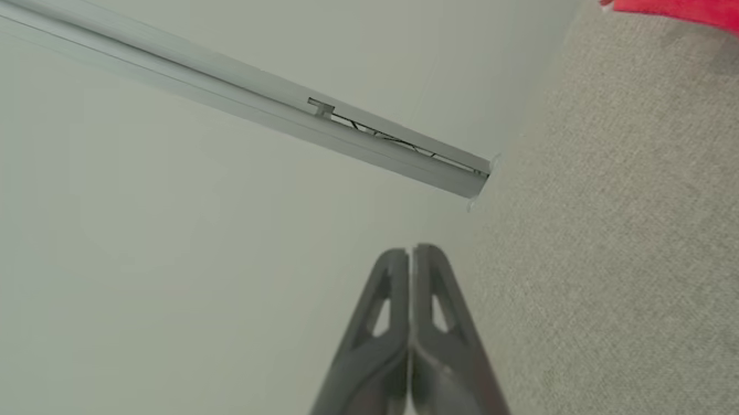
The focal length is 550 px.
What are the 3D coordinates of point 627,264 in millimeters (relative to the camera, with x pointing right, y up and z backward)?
(108, -24, -221)

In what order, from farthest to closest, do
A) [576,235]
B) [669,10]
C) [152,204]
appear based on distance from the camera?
[152,204] → [576,235] → [669,10]

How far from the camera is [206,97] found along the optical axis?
695mm

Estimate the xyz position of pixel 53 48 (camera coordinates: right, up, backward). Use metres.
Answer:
(-0.378, 0.191, -0.667)

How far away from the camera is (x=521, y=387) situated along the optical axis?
26.0 centimetres

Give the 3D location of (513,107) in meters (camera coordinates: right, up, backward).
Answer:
(0.186, 0.130, -0.696)

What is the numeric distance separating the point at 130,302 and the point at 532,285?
70.0 cm

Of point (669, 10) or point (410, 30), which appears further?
point (410, 30)

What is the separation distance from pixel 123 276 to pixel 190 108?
0.912 ft

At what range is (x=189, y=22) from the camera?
657 mm

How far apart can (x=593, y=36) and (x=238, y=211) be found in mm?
545

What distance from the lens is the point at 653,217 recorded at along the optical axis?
0.711ft

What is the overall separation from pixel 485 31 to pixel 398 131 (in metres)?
0.165

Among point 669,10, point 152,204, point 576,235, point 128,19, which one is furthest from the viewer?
point 152,204

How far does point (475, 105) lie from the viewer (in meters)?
0.697

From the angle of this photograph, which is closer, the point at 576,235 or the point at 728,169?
the point at 728,169

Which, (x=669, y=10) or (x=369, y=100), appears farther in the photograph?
(x=369, y=100)

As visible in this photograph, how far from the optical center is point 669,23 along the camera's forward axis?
10.15 inches

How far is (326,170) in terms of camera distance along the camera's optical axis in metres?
0.736

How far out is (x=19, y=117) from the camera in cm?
70.4

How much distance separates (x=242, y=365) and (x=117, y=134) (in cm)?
40.0

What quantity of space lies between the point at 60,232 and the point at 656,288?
784 mm

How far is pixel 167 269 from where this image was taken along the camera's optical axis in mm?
798
